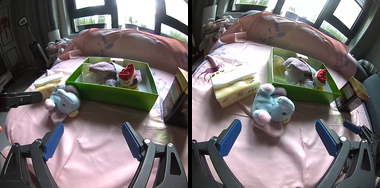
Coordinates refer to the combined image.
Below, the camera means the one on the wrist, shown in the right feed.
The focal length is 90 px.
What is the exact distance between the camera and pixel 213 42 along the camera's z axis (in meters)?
0.331

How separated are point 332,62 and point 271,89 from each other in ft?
2.076

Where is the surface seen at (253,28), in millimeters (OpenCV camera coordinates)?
(-195, -418, 423)

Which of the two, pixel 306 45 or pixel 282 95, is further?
pixel 306 45

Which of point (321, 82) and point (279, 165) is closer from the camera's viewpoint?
point (279, 165)

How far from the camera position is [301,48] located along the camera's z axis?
1.787 feet

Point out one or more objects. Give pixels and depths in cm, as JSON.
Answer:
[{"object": "yellow tissue pack", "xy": [234, 85], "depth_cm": 18.1}, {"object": "purple cloth", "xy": [296, 65], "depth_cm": 25.5}, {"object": "green box", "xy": [302, 94], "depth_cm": 26.2}]

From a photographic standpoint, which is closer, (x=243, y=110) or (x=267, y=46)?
(x=243, y=110)

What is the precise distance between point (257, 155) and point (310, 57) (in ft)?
2.074

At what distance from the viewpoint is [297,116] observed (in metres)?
0.259

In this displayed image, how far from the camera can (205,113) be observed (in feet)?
0.491

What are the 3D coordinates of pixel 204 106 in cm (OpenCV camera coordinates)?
(-21.2, 3.2, 15.8)

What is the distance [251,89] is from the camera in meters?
0.220

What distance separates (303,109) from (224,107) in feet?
0.775

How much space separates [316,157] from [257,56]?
444 millimetres

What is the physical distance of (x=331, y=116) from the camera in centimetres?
31.5

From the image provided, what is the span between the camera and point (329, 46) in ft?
1.825

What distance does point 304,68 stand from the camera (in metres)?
0.286
